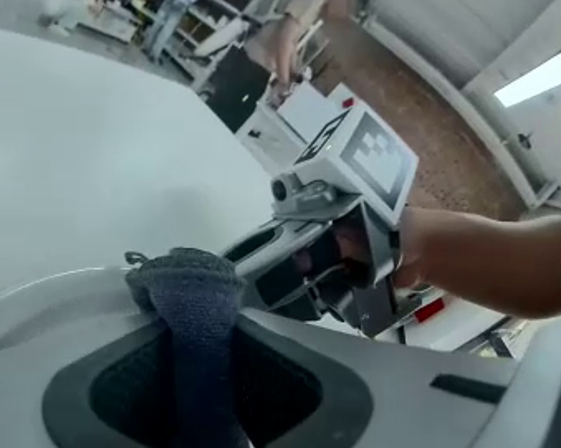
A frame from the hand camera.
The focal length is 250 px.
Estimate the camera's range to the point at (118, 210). From where the picture was taken, the point at (118, 210) is about 0.19 meters away.
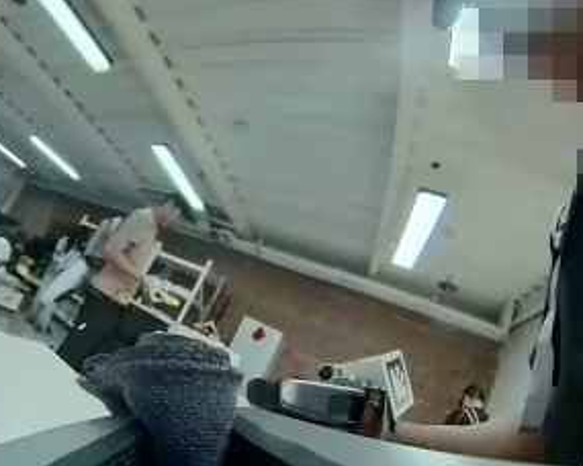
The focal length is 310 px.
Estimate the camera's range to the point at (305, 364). From where the picture was taken, the point at (305, 364) is about 4.17 meters away.
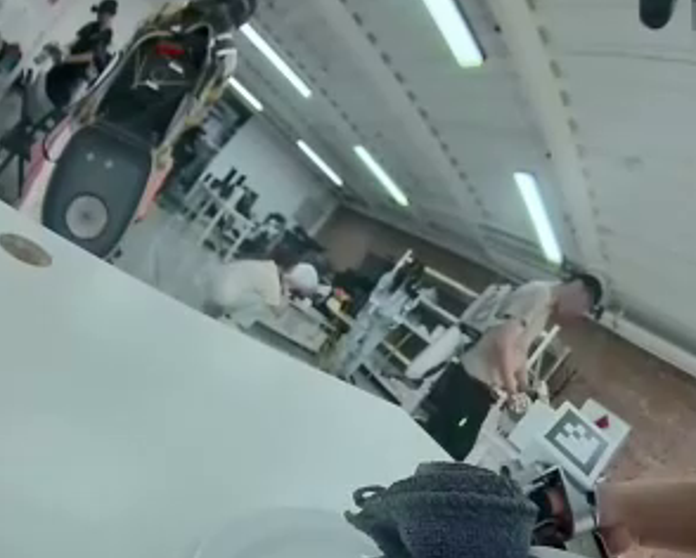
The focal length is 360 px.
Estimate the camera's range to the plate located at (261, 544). From where the picture was taken, the plate located at (261, 544) is about 0.19 meters away.
